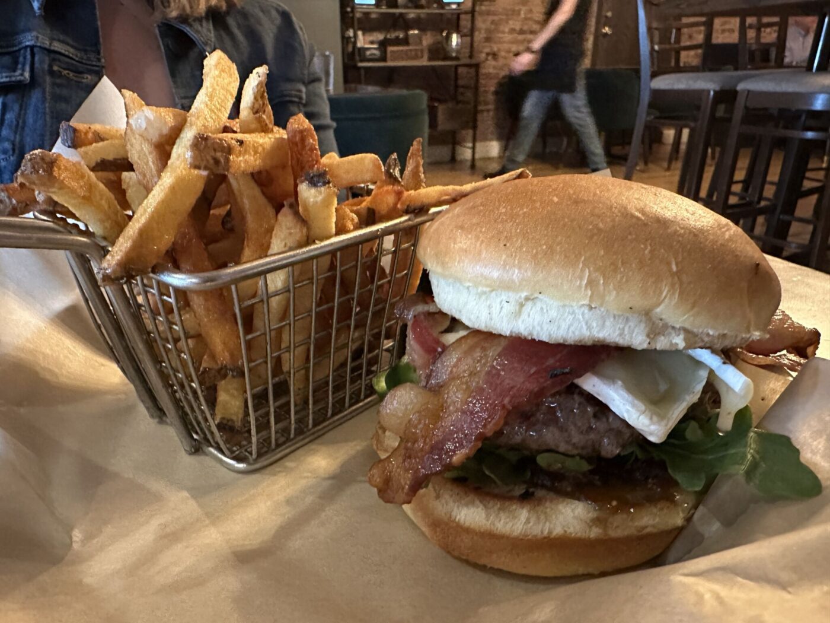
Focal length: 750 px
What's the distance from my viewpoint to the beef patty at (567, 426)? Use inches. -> 9.5 inches.
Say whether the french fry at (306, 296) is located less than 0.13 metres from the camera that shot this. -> No.
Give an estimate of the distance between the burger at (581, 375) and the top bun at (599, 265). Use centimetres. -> 3.6 centimetres.
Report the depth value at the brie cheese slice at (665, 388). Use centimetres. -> 23.8 centimetres.
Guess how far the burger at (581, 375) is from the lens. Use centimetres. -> 23.3 centimetres.
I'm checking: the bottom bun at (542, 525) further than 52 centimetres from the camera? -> No.
